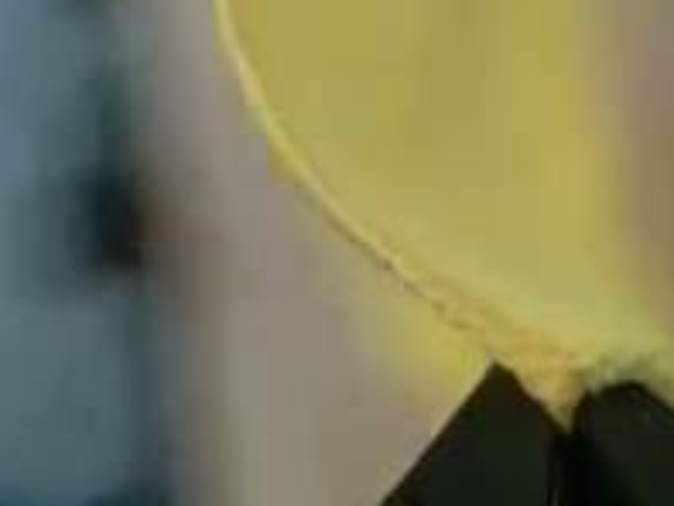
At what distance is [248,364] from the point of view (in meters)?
0.470

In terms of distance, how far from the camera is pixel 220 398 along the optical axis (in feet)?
1.556

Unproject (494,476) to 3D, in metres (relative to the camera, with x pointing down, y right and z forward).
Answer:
(0.015, 0.011, 0.076)

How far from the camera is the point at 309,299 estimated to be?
18.10 inches

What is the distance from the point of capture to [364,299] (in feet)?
1.468

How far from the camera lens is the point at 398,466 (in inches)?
16.67

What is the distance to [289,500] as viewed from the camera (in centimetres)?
44.7

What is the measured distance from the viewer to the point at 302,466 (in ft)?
1.466

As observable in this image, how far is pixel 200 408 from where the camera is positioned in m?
0.480

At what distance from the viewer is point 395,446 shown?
426 millimetres
